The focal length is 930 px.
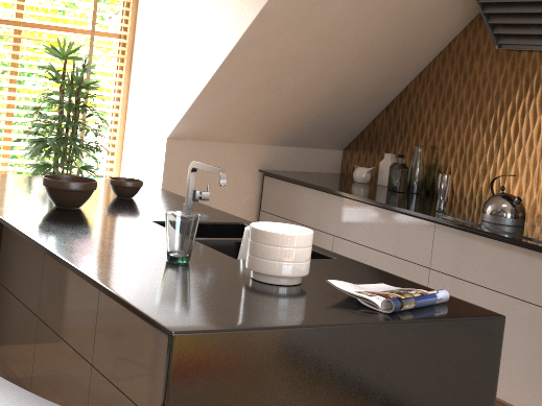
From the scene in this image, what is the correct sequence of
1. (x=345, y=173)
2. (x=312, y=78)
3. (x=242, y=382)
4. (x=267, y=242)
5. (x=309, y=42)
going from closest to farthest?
(x=242, y=382) → (x=267, y=242) → (x=309, y=42) → (x=312, y=78) → (x=345, y=173)

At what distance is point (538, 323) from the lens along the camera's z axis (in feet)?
12.6

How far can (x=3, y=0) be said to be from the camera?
5195 millimetres

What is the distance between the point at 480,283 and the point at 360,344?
76.7 inches

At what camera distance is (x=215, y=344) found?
2073mm

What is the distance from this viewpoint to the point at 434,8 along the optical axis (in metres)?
4.82

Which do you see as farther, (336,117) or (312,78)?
(336,117)

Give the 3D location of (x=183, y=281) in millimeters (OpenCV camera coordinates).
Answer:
(-235, 208, 2496)

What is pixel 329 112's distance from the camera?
18.0 feet

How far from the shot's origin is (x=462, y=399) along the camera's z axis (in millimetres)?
2508

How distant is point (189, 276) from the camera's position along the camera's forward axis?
101 inches

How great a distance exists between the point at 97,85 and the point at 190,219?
274 centimetres

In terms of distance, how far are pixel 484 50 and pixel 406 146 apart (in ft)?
2.57

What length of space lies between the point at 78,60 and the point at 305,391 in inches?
129

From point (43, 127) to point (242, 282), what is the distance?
2.75 m

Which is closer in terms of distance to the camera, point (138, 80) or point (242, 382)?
point (242, 382)

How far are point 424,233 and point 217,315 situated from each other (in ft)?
7.83

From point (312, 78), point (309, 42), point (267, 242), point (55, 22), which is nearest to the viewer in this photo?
point (267, 242)

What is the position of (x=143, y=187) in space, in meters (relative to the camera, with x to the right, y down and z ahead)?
(-0.59, -0.07, 4.30)

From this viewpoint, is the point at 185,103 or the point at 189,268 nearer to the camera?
the point at 189,268

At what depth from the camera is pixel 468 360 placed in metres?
2.50

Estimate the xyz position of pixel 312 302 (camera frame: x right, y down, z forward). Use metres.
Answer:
(0.11, 0.25, 2.44)

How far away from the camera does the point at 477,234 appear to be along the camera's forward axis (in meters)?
4.16
